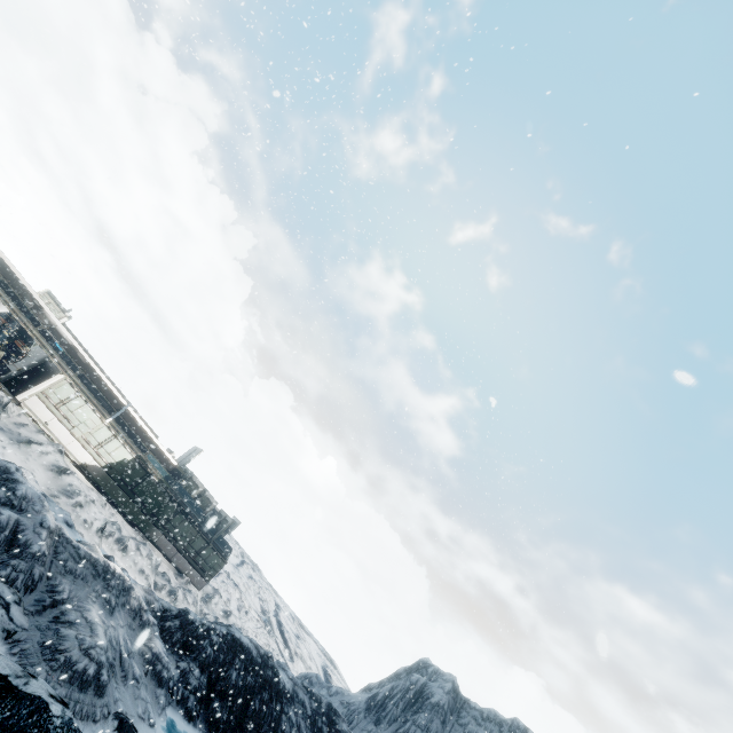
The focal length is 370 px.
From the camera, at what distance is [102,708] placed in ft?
30.9

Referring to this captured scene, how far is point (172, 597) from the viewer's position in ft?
75.3

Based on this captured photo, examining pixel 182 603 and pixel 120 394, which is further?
pixel 120 394

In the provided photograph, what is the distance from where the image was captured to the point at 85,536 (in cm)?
1903

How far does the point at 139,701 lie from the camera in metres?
11.3

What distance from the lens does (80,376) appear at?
1178 inches

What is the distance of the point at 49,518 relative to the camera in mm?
11859

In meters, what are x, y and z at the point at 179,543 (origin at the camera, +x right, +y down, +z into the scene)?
(-13.98, 13.21, 27.36)

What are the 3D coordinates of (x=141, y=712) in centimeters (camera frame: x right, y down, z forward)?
(-682, 1049, 1110)

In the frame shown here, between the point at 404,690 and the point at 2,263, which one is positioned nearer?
the point at 2,263

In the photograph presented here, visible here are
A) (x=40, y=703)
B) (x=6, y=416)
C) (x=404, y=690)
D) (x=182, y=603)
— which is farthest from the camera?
(x=404, y=690)

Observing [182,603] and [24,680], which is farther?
[182,603]

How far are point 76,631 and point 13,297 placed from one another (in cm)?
2882

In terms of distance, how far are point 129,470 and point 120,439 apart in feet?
7.45

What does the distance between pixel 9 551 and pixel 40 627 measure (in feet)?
7.15

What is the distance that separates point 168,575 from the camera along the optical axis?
2567 cm

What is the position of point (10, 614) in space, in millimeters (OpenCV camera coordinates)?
(-8672, 6047, 8938)

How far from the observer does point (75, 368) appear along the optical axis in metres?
31.8

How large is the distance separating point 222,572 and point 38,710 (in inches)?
1536

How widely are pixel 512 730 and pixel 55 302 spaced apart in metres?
49.3

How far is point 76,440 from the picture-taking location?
24.2 meters

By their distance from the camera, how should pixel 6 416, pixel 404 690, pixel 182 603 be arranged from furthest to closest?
1. pixel 404 690
2. pixel 182 603
3. pixel 6 416

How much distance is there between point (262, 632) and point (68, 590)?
109ft
